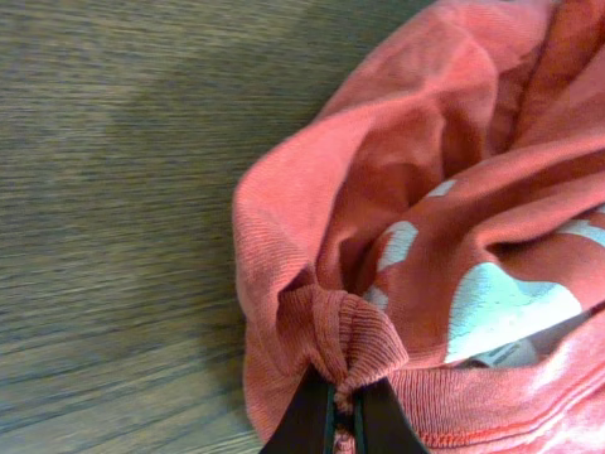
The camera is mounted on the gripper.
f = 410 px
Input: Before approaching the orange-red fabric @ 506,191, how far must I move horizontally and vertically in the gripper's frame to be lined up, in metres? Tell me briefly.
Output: You'd move 0.053 m right and 0.024 m up.
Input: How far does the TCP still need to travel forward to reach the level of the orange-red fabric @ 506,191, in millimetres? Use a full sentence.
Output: Depth-wise, along the approach, the orange-red fabric @ 506,191 lies in front of the fingers by 56 mm.
